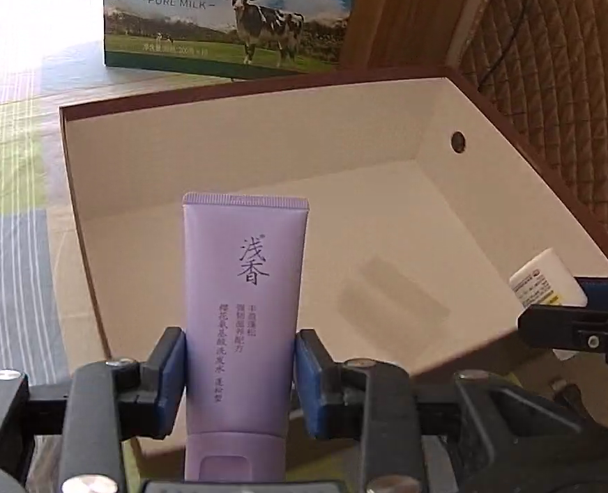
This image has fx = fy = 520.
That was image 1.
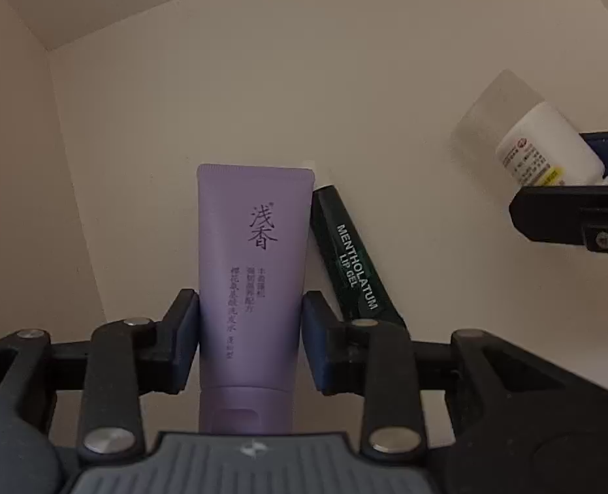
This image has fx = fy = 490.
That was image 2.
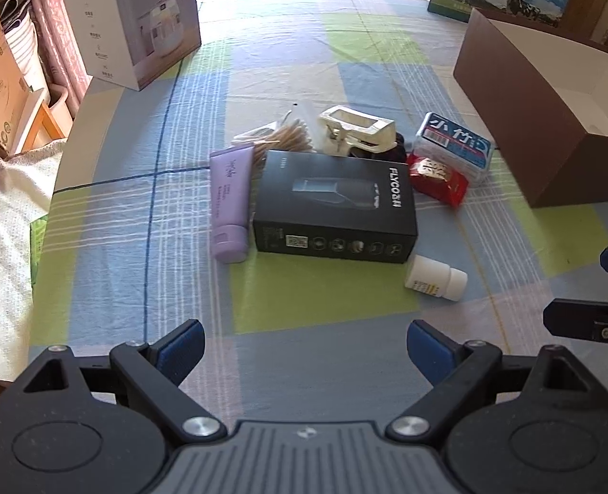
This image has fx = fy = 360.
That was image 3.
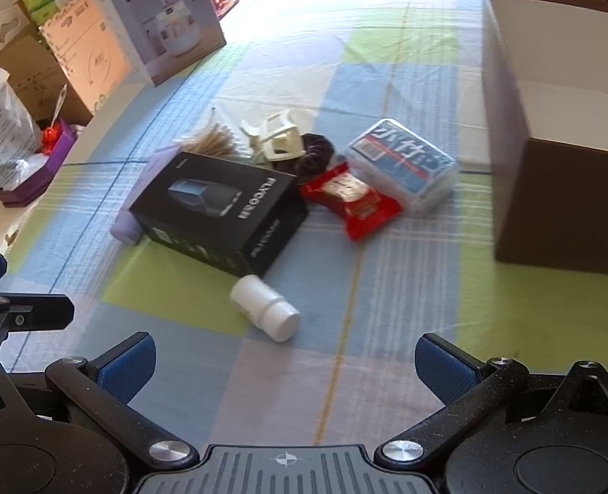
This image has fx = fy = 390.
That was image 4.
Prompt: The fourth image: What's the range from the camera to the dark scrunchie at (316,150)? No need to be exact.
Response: 335 millimeters

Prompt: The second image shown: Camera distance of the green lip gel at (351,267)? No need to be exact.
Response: 199 millimeters

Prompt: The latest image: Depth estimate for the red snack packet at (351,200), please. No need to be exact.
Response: 300 millimeters

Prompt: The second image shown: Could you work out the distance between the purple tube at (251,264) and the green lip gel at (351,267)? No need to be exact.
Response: 73 millimeters

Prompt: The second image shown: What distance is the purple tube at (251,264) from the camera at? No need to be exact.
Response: 135 millimeters

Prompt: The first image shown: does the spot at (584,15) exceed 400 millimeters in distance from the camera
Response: Yep

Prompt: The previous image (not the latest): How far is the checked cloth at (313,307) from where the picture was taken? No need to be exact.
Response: 276 millimeters

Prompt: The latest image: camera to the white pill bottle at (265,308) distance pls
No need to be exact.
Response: 260 millimeters

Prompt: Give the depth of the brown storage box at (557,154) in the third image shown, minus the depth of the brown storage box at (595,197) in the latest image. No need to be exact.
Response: 91 millimeters

